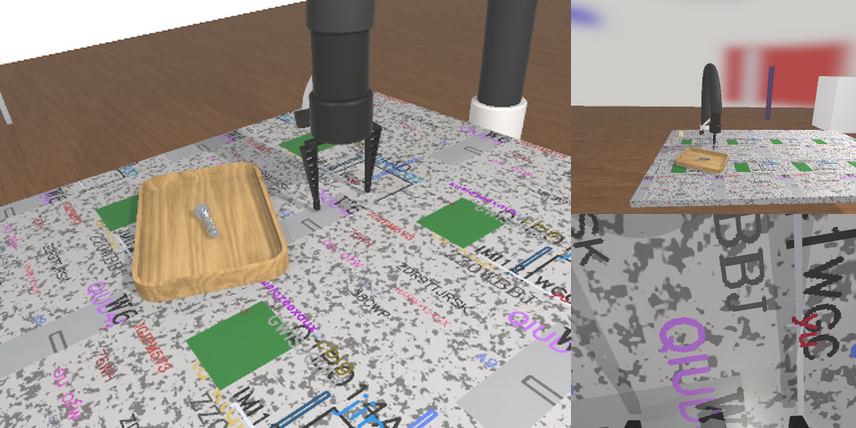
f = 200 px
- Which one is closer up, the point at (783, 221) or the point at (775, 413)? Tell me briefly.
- It looks like the point at (783, 221) is nearer.
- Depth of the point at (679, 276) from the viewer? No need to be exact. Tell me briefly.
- Around 8 cm.
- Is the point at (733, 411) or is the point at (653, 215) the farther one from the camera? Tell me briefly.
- It would be the point at (733, 411).
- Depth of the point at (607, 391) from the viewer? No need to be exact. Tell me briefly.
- Maybe 9 cm.
